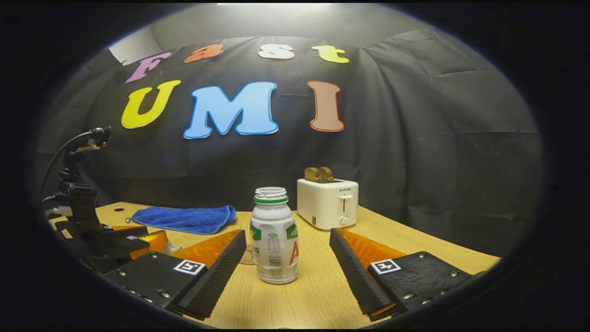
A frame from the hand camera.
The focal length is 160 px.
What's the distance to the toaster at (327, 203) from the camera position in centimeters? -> approx. 42.1cm
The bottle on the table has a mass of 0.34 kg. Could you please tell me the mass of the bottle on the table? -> The bottle has a mass of 0.34 kg.
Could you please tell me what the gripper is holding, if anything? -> Nothing
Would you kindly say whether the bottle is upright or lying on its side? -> Upright
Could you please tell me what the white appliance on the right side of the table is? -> A toaster
